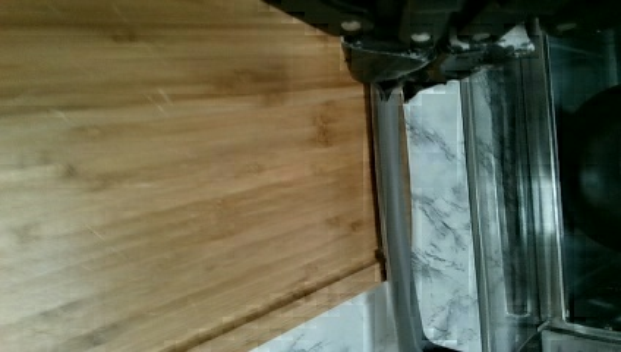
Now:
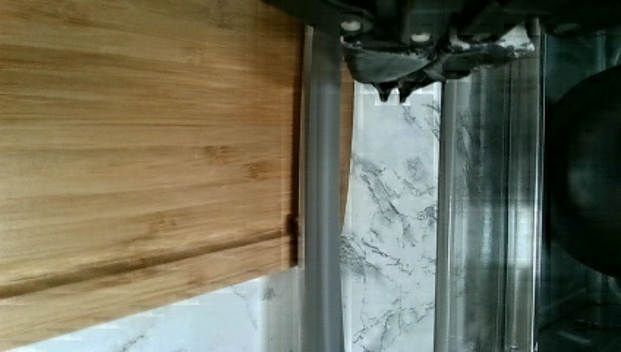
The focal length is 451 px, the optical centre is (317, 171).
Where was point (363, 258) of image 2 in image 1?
[428, 265]
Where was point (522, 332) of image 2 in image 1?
[556, 304]
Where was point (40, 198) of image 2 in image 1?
[255, 267]
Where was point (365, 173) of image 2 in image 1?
[422, 205]
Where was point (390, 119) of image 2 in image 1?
[436, 161]
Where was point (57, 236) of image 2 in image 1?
[265, 285]
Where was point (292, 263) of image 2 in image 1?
[383, 279]
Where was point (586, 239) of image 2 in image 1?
[602, 228]
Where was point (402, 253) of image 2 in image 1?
[455, 256]
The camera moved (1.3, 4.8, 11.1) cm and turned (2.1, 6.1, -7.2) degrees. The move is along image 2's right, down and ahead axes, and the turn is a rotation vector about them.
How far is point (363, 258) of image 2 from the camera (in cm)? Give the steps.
Match in image 1: (428, 265)
Lens distortion: small
Corrected for the turn = (428, 265) rotated by (-2.1, -6.1, 7.2) degrees = (366, 291)
Disparity in y = 291 - 258 = 33 px
Pixels from centre = 291 - 171 = 120 px
Depth = (focal length × move down - pixels from centre × move ahead) / disparity = (451 × 4.8 - 120 × 11.1) / 33 = (2164.8 - 1332) / 33 = 832.8 / 33 = 25.2 cm
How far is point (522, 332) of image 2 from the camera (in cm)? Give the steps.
Match in image 1: (556, 304)
Lens distortion: small
Corrected for the turn = (556, 304) rotated by (-2.1, -6.1, 7.2) degrees = (482, 341)
Disparity in x = 482 - 522 = -40 px
Pixels from centre = 482 - 317 = 165 px
Depth = (focal length × move right - pixels from centre × move ahead) / disparity = (451 × 1.3 - 165 × 11.1) / (-40) = (586.3 - 1831.5) / (-40) = -1245.2 / (-40) = 31.1 cm
